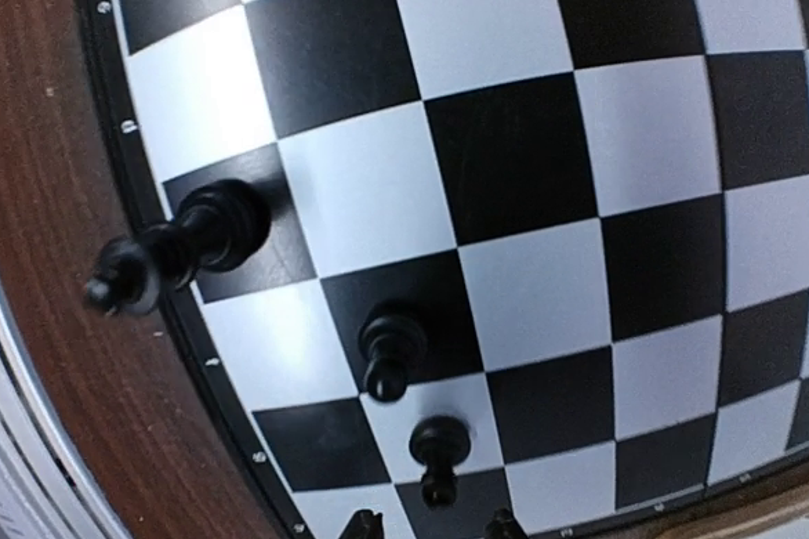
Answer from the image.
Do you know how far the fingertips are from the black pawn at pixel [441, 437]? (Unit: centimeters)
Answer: 2.5 centimeters
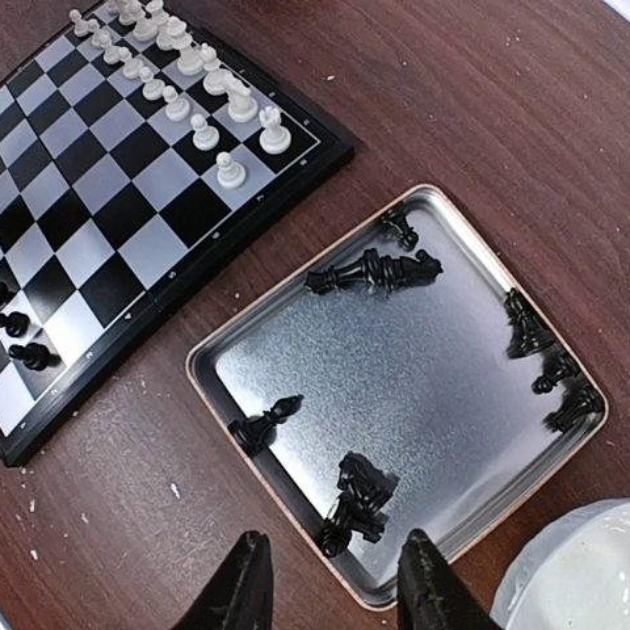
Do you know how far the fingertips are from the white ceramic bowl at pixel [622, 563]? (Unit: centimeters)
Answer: 19.4 centimeters
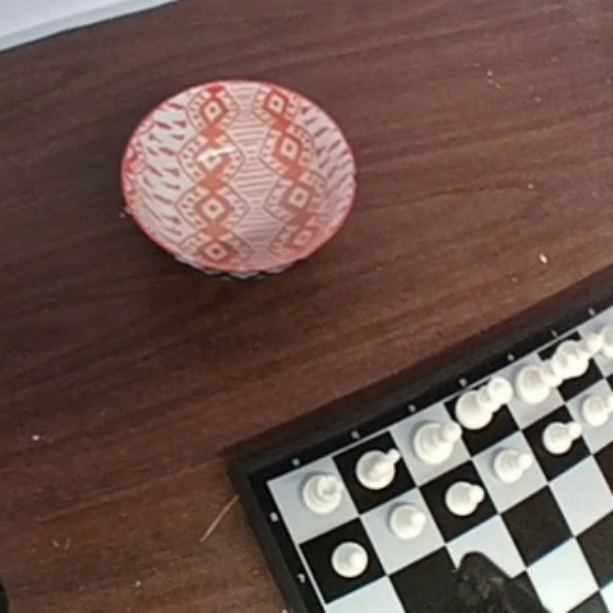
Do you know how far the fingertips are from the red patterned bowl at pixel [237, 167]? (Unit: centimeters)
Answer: 29.4 centimeters
